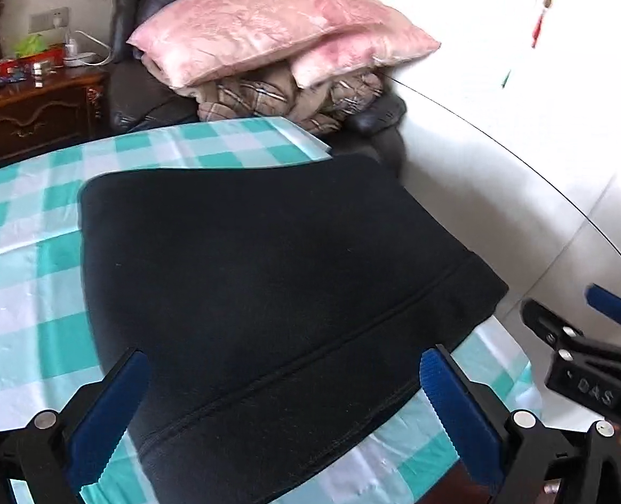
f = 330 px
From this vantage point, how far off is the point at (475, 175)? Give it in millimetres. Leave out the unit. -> 930
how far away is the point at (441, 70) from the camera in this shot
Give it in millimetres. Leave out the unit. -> 896
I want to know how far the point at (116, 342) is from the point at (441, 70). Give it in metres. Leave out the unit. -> 1.12
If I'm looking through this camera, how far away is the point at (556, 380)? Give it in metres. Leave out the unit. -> 0.13
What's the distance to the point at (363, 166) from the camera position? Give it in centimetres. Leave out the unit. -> 34
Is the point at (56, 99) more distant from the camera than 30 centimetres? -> yes
